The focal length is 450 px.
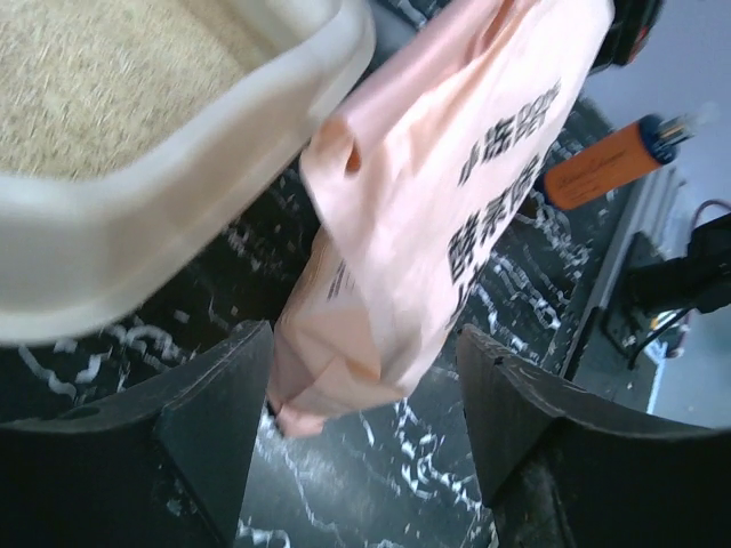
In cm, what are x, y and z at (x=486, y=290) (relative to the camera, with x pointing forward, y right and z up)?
(45.8, 12.2, -1.3)

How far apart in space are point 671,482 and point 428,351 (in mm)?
130

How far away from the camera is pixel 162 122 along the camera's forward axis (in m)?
0.320

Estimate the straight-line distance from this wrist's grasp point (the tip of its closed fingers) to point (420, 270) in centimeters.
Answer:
3.0

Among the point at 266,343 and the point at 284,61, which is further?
the point at 284,61

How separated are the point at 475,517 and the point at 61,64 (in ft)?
1.514

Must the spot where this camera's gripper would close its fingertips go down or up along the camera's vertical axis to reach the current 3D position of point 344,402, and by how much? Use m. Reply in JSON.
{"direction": "down", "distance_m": 0.052}

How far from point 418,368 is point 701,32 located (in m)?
0.728

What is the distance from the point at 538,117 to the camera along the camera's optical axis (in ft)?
0.553

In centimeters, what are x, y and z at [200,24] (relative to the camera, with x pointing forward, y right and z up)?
(36.7, -13.9, 21.1)

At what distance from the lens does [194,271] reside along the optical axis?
0.322 meters

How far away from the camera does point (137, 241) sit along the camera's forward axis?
205 mm

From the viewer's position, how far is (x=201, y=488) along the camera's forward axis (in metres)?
0.089

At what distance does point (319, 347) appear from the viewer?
238mm

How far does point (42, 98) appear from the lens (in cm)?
27.1

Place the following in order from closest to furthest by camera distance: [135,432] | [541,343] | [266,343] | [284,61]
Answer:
[135,432]
[266,343]
[284,61]
[541,343]

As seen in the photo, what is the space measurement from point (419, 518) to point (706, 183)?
0.750 m

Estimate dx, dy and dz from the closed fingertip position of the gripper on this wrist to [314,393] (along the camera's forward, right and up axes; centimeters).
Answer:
(11.6, -2.9, -4.9)

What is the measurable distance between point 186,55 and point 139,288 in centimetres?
22.0

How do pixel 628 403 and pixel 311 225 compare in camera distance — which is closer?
pixel 311 225

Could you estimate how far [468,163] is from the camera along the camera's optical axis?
14.3cm

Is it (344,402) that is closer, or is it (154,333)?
(344,402)

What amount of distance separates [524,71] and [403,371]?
4.58 inches

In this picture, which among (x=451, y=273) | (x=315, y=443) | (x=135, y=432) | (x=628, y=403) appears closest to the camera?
(x=135, y=432)

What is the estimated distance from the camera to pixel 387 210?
0.126m

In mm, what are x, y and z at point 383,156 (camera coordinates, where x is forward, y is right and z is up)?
(120, 4, 33)

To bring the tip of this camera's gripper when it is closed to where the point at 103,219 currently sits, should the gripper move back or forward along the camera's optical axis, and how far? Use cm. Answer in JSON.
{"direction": "forward", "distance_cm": 2.2}
